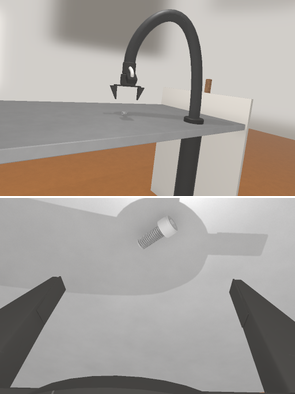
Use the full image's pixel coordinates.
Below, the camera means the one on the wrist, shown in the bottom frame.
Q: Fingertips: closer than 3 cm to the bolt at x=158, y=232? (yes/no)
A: No
